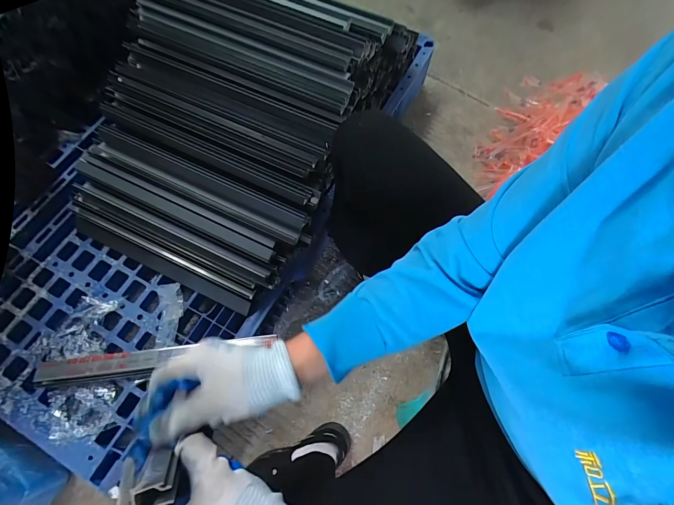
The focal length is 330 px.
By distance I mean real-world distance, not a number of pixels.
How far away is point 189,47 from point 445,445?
2.387ft

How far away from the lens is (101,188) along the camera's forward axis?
2.071ft

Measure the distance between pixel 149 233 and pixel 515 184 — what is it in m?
0.614

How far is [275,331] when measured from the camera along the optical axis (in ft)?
2.529

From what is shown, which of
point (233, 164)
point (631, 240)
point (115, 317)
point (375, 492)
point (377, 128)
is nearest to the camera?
point (631, 240)

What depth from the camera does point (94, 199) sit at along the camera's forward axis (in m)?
0.633

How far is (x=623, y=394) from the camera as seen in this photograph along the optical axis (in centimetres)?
19.2

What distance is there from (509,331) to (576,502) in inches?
4.84

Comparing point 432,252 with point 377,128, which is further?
point 377,128

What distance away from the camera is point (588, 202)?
215 mm

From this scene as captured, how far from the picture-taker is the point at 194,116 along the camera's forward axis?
57.5 cm

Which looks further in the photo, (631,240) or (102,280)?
(102,280)

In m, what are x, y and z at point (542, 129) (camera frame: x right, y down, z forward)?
(0.450, -0.269, 0.718)

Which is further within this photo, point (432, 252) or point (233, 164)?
point (233, 164)

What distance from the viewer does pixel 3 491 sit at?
0.549m

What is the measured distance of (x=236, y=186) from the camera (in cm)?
56.8

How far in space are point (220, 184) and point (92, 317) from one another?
0.372m

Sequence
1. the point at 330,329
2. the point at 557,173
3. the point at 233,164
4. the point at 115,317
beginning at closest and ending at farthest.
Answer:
the point at 557,173
the point at 330,329
the point at 233,164
the point at 115,317

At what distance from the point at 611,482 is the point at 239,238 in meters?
0.539

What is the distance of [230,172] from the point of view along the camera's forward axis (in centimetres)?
56.9

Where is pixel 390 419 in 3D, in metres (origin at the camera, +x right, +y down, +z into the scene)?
(0.118, 0.366, 0.718)

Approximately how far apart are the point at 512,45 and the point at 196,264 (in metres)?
1.195

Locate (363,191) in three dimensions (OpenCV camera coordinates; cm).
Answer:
(4.3, -9.7, 52.3)
